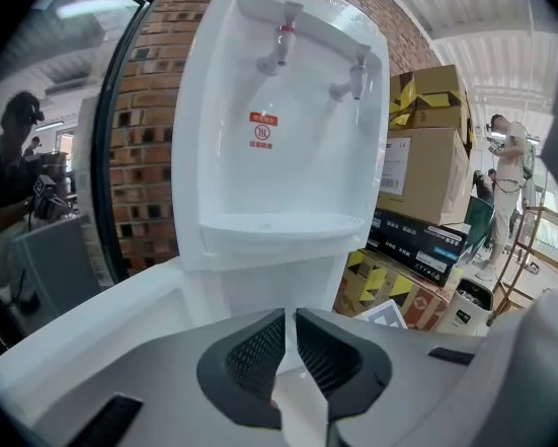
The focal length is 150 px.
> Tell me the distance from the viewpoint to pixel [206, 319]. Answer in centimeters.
20 cm
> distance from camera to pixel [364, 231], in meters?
0.24 m
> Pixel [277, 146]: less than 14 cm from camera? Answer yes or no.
no
